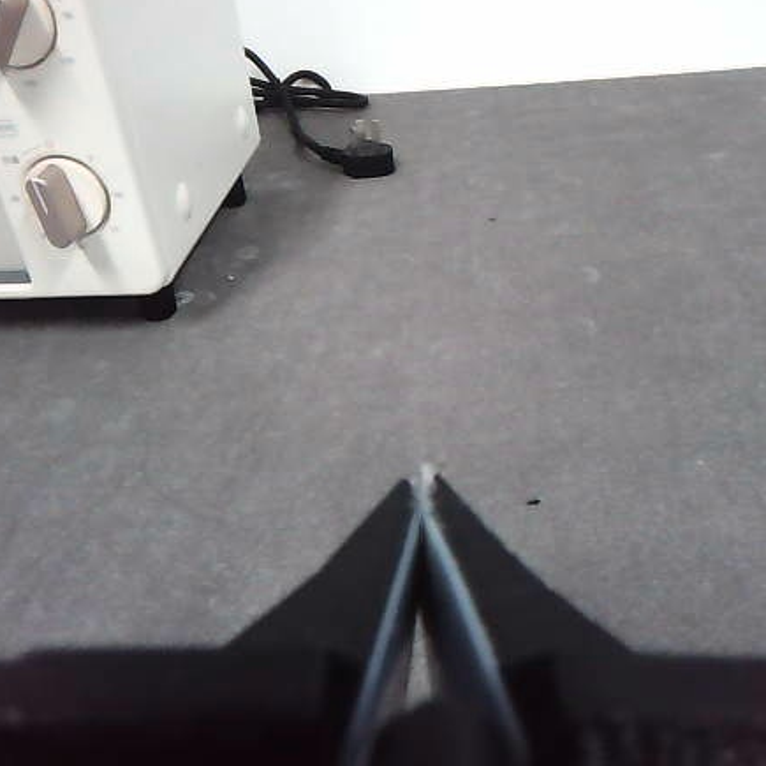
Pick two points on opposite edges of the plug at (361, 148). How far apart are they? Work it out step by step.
Actual span ≈ 3.3 cm
Opposite edges: (346, 148), (391, 148)
Span in pixels = 391 − 346 = 45 px
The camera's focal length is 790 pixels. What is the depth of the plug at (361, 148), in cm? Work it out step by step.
Distance from the camera = focal length × actual span ÷ span in pixels = 790 × 3.3 ÷ 45 = 57.9 cm
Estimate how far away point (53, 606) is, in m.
0.26
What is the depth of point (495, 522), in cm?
28.3
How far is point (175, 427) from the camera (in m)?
0.34
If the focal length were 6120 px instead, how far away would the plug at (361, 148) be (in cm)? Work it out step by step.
Distance from the camera = focal length × actual span ÷ span in pixels = 6120 × 3.3 ÷ 45 = 448.8 cm
